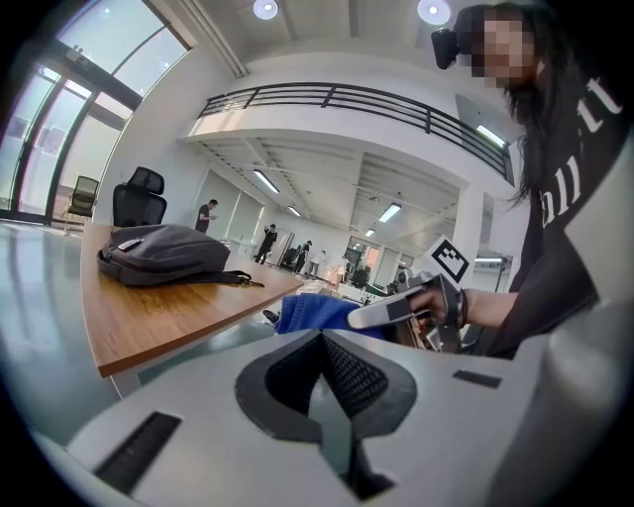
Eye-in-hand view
pixel <230, 140> observed depth:
8 feet
Euclidean distance pixel <191, 175> to pixel <377, 193>:
15 feet
closest to lens, pixel <421, 317> or pixel <240, 150>:
pixel <421, 317>
distance camera to pixel <377, 193>:
10 feet
pixel <191, 175> camera depth:
9 feet
pixel <365, 124> camera range:
5 feet
dist pixel <299, 182> to pixel <240, 150>:
6 feet
pixel <365, 124>–pixel <230, 140> distance:
9 feet
